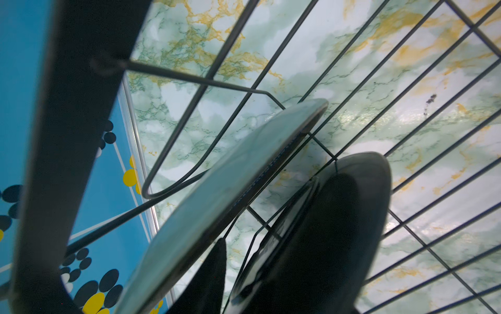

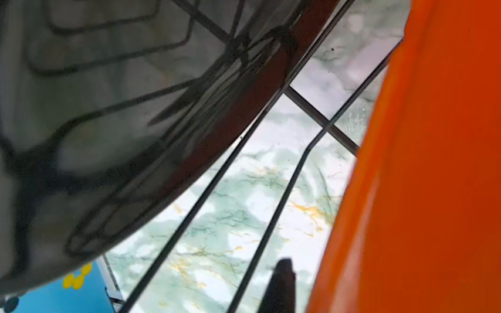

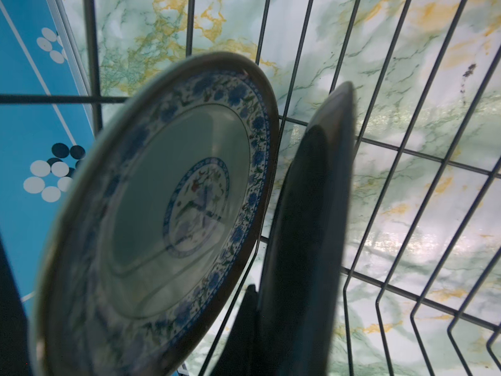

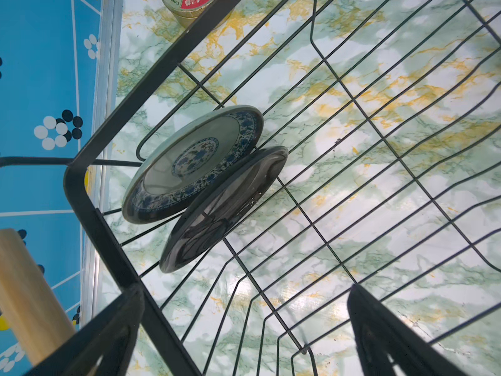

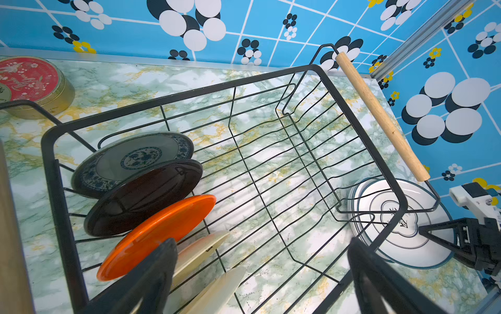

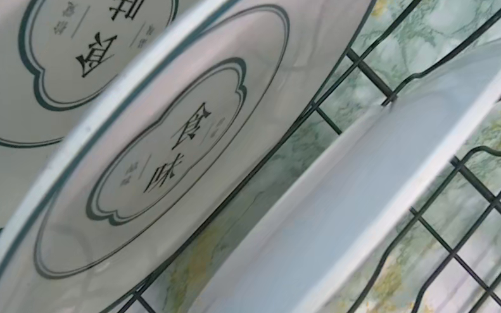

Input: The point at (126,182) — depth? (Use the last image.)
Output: 13.1 cm
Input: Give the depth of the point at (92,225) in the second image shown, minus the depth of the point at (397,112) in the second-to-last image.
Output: -58.8 cm
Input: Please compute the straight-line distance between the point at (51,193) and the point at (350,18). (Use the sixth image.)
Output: 12.1 cm
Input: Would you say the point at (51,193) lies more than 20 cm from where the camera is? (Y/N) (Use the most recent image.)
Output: N
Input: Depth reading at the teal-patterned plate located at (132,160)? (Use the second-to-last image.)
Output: 25.9 cm
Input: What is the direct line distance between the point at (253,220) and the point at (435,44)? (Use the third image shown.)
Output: 16.2 cm
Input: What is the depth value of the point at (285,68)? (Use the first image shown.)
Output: 16.8 cm
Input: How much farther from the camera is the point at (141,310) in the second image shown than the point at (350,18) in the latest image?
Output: 23.9 cm
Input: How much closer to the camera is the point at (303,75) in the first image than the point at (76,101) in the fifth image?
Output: 17.5 cm
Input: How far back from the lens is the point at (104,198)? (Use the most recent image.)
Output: 12.6 cm
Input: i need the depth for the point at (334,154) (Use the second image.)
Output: 22.0 cm
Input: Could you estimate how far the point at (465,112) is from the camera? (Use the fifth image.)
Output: 53.5 cm
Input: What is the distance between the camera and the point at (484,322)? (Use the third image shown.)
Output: 16.7 cm
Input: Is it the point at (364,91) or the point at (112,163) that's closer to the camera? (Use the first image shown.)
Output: the point at (364,91)
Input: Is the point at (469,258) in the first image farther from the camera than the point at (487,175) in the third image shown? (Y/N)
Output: Y
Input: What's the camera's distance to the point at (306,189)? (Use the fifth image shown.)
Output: 42.9 cm
